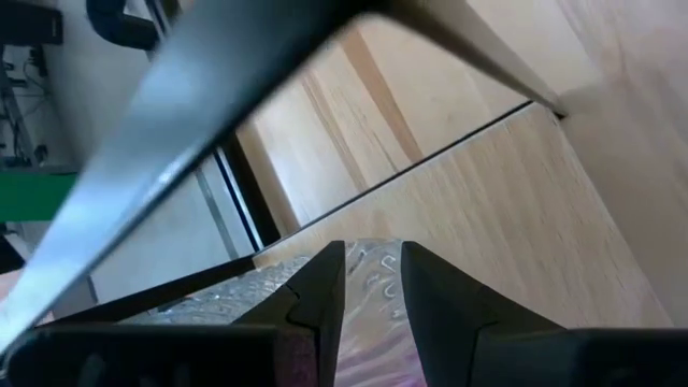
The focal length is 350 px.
The real-world distance between the point at 575,139 and the point at 253,246 is approximately 23.0 cm.
The distance separating the point at 101,22 and the point at 640,287 is roughly 44.9 cm.
In this image, the depth of the point at 253,246 is roughly 28.3 cm.
